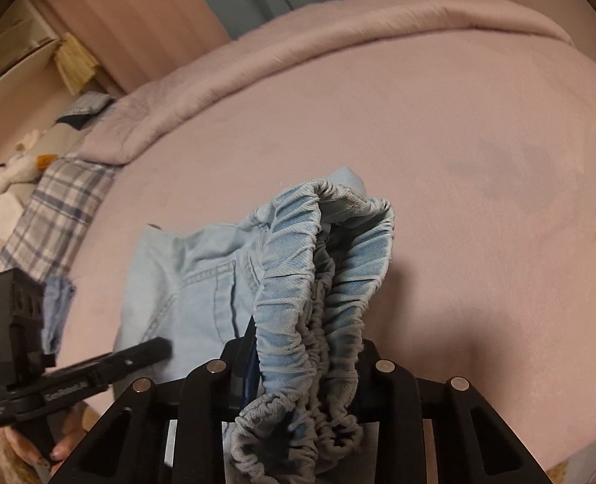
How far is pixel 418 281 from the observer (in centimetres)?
14.6

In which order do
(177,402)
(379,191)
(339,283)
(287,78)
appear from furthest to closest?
(287,78)
(379,191)
(339,283)
(177,402)

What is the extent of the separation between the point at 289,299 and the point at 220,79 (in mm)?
693

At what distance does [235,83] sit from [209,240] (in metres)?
0.564

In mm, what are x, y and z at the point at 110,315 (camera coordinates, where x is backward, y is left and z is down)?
(-303, 290, 109)

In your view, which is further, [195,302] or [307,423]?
[195,302]

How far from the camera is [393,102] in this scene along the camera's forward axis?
265 millimetres

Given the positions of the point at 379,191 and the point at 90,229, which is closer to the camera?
the point at 379,191

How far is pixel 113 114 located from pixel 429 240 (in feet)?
4.147

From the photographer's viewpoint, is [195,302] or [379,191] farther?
[379,191]

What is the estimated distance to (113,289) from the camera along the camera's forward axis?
339 mm

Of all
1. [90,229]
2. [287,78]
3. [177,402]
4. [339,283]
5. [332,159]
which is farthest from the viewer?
[90,229]

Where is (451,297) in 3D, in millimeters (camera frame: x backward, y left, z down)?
(-130, -92, 32)

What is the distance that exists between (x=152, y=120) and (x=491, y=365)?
3.157 feet

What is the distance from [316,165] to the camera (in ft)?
0.836

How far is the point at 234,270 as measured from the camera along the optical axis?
6.04 inches

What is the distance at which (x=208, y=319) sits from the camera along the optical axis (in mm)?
152

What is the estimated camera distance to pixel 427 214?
0.551ft

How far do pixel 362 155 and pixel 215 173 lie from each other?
0.732 feet

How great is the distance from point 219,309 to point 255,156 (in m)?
0.238

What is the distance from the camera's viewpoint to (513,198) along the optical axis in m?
0.138

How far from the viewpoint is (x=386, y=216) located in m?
0.102

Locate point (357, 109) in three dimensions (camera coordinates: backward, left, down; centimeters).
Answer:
(-28.7, -7.5, -17.0)
